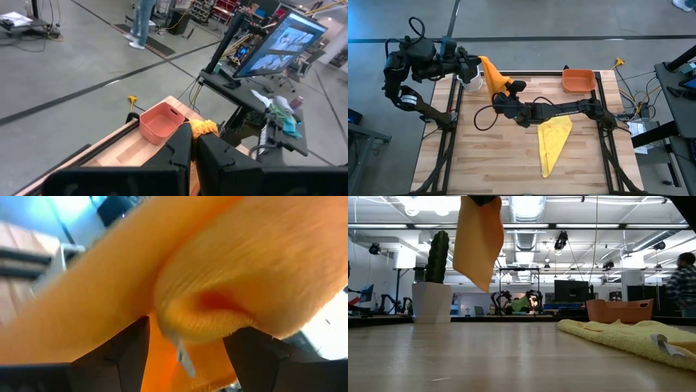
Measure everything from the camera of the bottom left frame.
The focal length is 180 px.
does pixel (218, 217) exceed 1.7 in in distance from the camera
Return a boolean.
true
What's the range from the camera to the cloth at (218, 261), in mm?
78 mm.
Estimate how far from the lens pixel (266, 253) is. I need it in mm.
About 75 mm.
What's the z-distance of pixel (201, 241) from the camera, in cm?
I'd estimate 8.1 cm.
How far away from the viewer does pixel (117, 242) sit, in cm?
That's 8.8 cm.
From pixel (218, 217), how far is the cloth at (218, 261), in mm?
About 21 mm.
